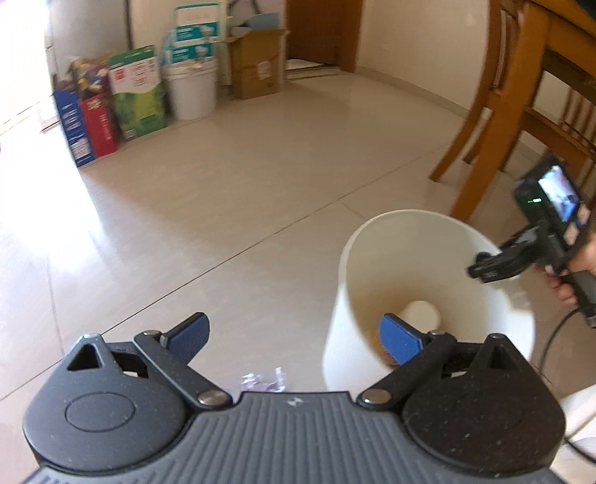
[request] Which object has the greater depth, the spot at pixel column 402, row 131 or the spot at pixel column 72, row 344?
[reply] The spot at pixel column 402, row 131
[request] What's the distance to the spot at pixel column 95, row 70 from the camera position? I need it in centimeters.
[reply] 64.4 cm
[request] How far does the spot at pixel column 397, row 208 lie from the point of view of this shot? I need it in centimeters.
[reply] 73.2 cm
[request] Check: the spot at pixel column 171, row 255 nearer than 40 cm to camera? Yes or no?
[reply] No
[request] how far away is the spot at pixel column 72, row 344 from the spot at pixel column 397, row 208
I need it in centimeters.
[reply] 87.3 cm
